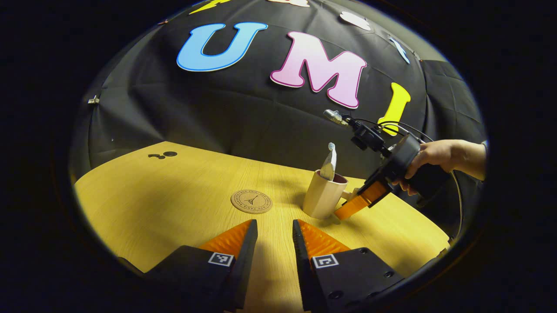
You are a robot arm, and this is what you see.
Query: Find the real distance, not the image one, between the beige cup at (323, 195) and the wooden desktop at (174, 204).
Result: Straight line: 28.2 centimeters.
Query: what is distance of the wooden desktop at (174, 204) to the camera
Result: 18.5 centimeters.
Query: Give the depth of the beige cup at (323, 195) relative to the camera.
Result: 25.4 centimeters.
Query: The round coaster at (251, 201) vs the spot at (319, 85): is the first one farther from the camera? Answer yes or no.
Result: no
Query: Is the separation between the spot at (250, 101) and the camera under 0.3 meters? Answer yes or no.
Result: no
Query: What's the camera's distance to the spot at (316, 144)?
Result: 53.6 centimeters, roughly.
